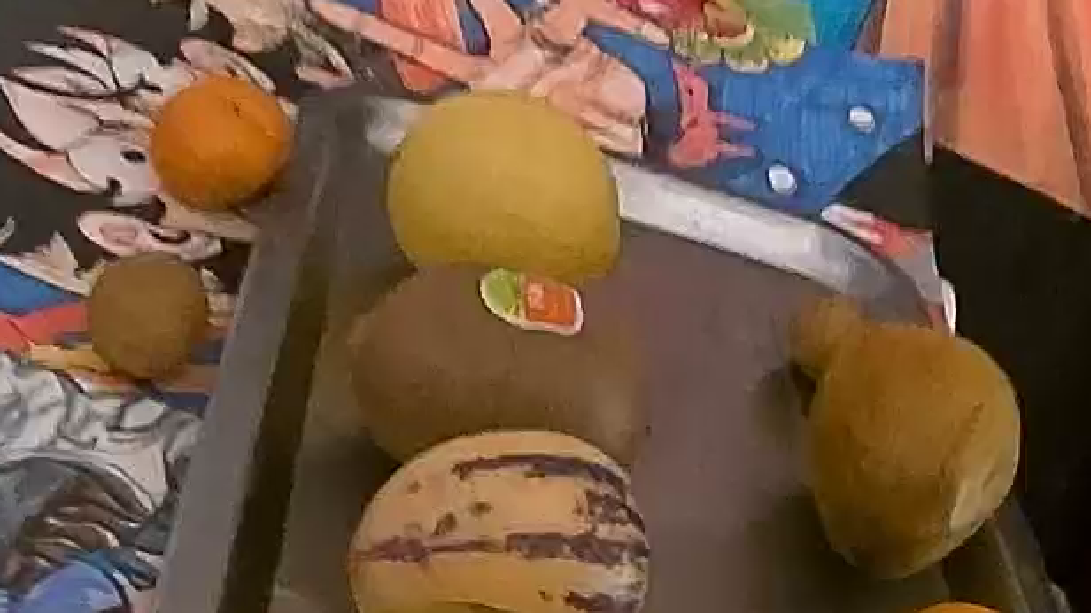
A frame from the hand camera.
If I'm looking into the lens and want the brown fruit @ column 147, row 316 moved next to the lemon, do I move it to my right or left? Left.
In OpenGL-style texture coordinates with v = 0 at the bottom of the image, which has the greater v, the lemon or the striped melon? The lemon.
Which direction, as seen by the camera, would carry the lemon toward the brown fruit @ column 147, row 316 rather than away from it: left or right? Left.
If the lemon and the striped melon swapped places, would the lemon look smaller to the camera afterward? No.
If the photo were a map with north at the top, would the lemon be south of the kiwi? No.
